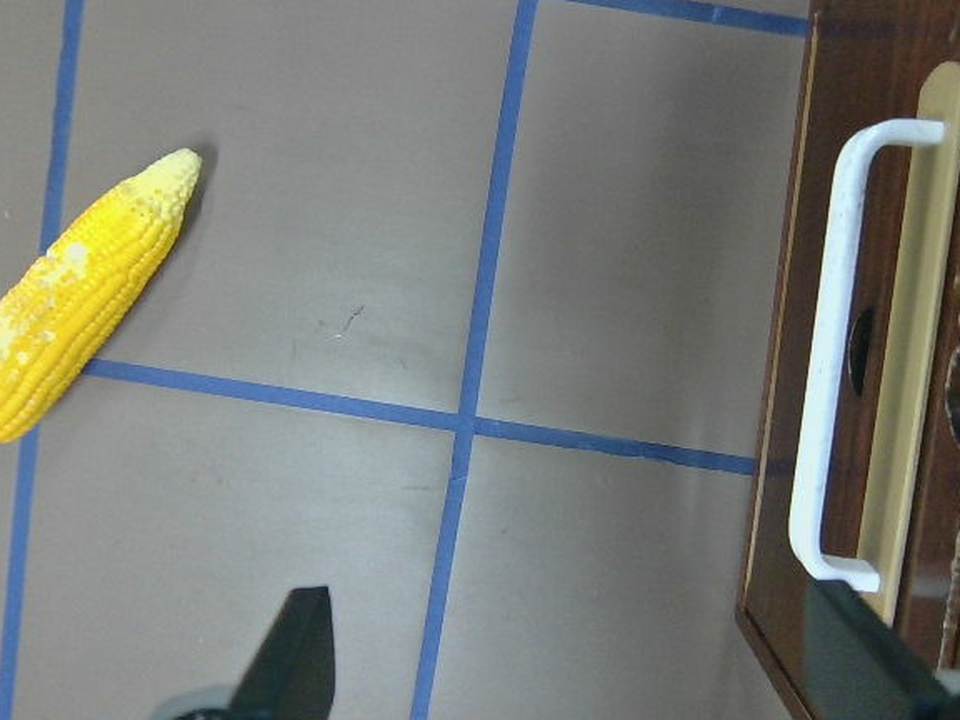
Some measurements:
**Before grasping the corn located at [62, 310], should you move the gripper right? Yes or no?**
No

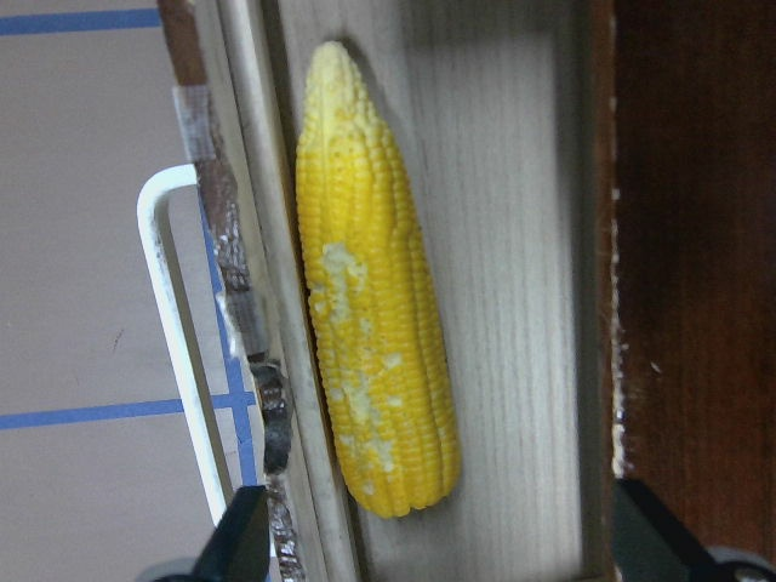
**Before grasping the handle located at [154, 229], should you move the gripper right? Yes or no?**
No

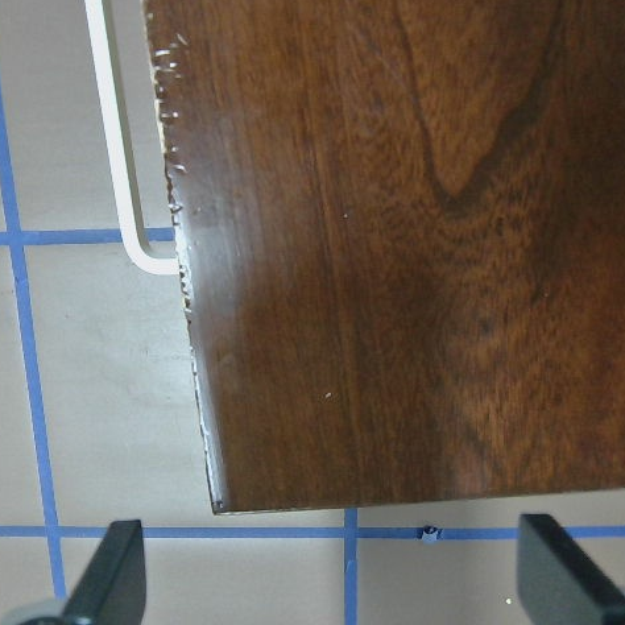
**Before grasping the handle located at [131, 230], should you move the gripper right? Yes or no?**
No

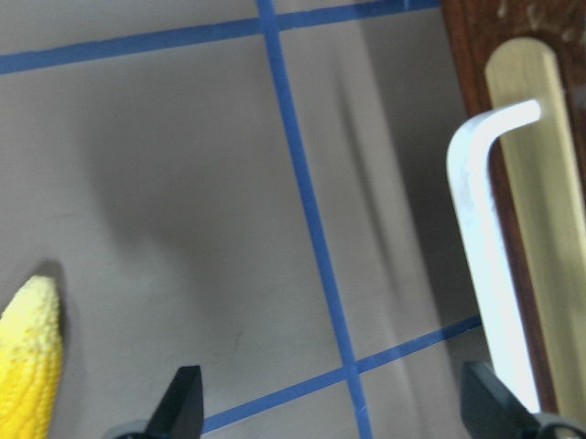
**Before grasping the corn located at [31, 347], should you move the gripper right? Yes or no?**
No

